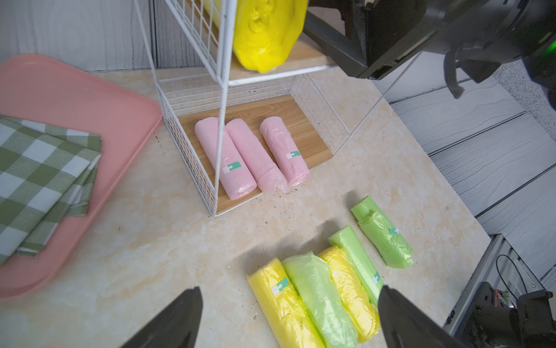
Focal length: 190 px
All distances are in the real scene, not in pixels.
As the crow flies, the spot at pixel x=433, y=246 to the spot at pixel x=317, y=161 is 341 mm.
Between the spot at pixel x=226, y=326 and the spot at pixel x=288, y=290, the distance is 95 mm.
The estimated depth of the spot at pixel x=350, y=24 from the camera is 143 mm.
